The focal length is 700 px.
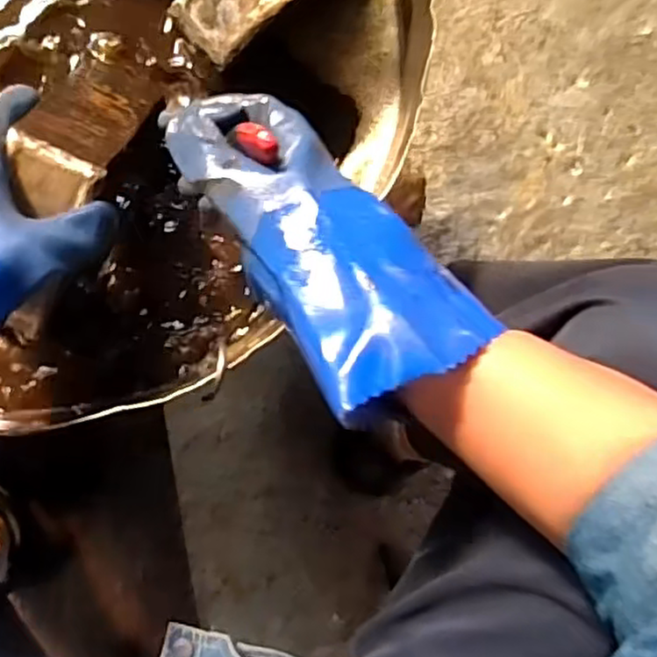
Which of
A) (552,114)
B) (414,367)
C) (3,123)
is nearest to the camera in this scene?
(414,367)

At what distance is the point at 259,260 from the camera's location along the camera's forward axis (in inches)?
14.01

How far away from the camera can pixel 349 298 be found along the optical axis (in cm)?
32.9

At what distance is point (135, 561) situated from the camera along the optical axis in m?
0.788

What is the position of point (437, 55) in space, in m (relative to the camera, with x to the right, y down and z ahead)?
(0.118, -0.317, 0.814)

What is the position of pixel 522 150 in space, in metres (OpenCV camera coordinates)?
(0.213, -0.208, 0.833)

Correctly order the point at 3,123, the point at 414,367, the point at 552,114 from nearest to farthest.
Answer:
the point at 414,367
the point at 3,123
the point at 552,114

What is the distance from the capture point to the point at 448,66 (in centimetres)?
82.3

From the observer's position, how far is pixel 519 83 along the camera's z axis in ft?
2.754

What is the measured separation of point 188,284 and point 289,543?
0.414m

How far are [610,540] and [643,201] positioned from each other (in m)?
0.631

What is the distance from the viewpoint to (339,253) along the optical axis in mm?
338

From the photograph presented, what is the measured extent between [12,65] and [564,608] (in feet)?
1.636

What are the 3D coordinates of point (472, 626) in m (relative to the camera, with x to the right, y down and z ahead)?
(0.075, 0.165, 0.423)

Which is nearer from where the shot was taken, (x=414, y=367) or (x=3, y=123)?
(x=414, y=367)

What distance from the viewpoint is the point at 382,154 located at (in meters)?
0.529

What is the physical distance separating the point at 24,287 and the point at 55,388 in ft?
0.474

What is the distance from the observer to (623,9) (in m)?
0.844

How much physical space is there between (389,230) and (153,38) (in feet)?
0.926

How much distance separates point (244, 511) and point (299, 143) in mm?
530

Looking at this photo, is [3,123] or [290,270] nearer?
[290,270]

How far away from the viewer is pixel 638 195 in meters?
0.854

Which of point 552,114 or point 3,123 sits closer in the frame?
point 3,123
